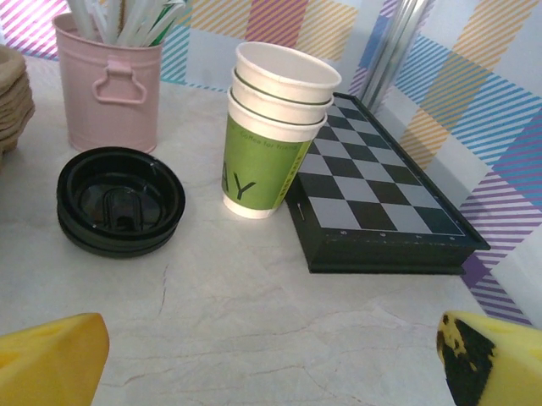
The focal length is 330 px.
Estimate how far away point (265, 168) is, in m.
0.286
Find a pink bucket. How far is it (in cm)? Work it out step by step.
Pixel: (111, 80)
Endpoints: (62, 82), (158, 83)
Size in the image = sqrt((158 - 62)^2 + (83 - 82)^2) = 96 px
True size: about 8.6 cm
Distance = focal length * true size / size in the image = 330 * 8.6 / 96 = 29.6 cm
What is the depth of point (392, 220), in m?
0.319
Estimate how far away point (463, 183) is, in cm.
43.7
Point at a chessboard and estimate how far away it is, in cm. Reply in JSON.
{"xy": [381, 212], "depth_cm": 32.5}
